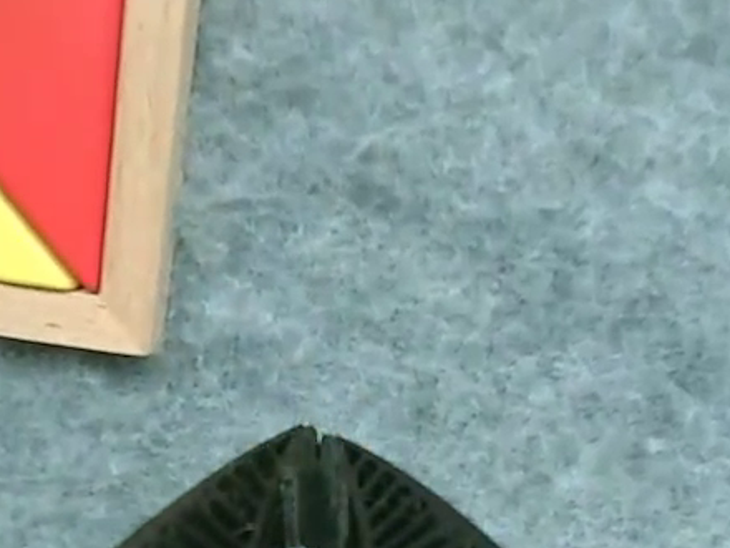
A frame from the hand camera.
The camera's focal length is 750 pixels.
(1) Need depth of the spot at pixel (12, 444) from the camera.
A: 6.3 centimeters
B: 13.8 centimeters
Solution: B: 13.8 centimeters
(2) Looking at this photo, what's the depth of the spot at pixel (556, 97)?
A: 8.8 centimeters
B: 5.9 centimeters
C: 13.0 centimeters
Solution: C: 13.0 centimeters
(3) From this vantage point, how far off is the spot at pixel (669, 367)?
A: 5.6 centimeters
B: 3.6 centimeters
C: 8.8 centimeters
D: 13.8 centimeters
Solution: D: 13.8 centimeters
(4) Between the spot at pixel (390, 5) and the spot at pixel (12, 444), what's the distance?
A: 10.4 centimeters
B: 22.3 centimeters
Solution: A: 10.4 centimeters
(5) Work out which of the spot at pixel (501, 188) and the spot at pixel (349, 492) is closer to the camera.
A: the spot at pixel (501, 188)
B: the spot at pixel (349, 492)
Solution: B: the spot at pixel (349, 492)
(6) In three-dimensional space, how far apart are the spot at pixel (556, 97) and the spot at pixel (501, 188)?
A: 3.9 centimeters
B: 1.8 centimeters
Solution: B: 1.8 centimeters
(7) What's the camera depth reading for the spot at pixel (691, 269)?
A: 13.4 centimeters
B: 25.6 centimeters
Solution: A: 13.4 centimeters
